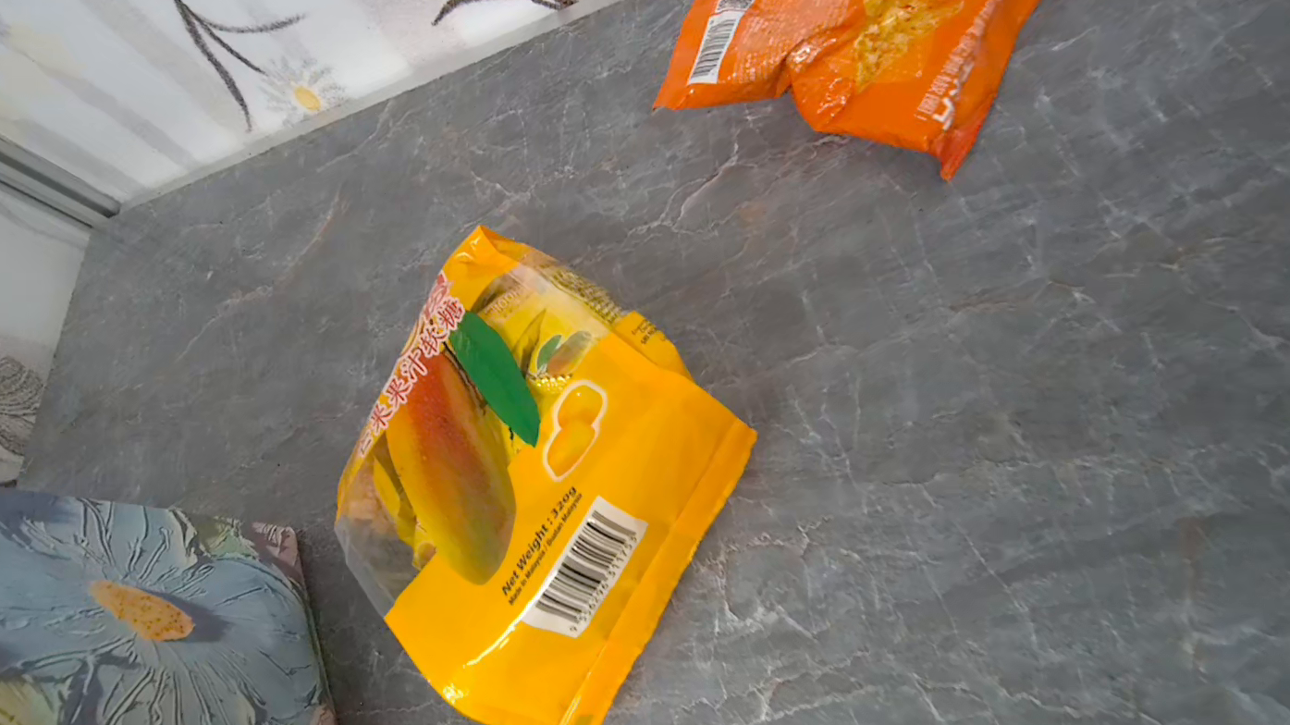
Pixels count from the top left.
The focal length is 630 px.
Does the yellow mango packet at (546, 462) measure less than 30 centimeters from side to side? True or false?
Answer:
True
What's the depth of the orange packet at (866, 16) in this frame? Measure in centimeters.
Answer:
24 centimeters
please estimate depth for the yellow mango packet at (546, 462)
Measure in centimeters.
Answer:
22 centimeters
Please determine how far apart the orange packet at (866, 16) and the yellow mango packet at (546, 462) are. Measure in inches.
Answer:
8 inches
